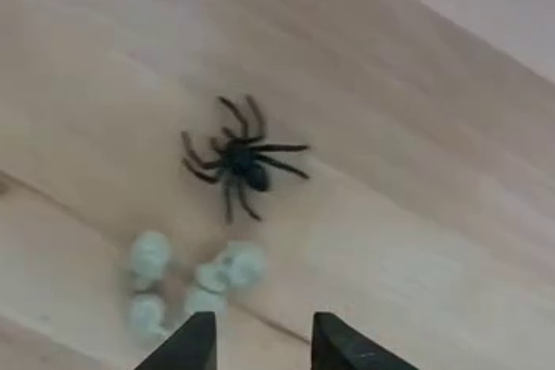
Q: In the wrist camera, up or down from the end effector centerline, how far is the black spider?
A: 3cm up
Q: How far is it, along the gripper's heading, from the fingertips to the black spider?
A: 4cm
